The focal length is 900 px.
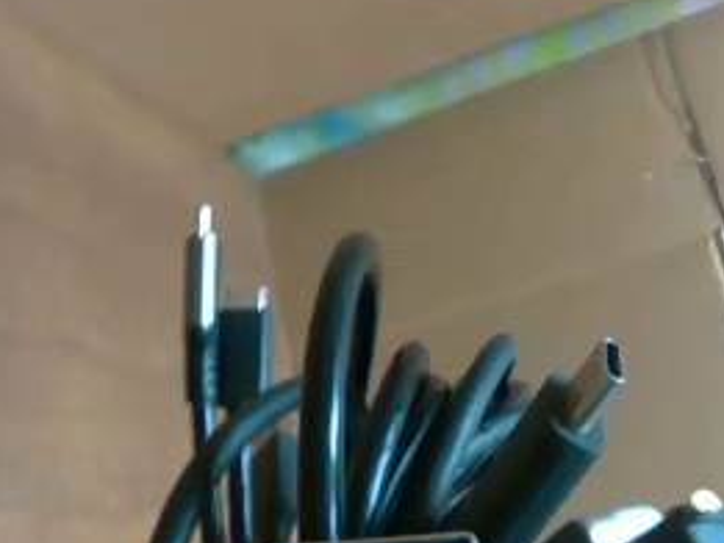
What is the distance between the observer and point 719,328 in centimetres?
78.3

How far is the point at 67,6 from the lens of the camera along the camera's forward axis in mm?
694

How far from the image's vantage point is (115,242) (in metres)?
0.70

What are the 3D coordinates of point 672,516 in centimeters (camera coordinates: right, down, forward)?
(7.4, 5.8, 20.9)

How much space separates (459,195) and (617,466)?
308 millimetres

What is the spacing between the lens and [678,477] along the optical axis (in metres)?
0.77

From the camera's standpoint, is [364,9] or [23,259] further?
[364,9]

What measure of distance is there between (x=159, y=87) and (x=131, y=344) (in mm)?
257

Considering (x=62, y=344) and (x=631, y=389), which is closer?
(x=62, y=344)

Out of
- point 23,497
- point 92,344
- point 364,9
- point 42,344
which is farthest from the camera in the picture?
point 364,9

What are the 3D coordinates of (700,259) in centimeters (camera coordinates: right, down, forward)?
(30.5, -1.1, 80.3)

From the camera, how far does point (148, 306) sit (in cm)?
71.6

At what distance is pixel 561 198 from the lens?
86.8cm

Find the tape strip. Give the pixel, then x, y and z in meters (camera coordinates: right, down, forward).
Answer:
(608,26), at (0.239, -0.236, 0.877)

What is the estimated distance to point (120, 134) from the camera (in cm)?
76.1

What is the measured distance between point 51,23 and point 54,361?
0.28 m

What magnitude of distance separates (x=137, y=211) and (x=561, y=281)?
0.39m

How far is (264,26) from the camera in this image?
76.3 cm
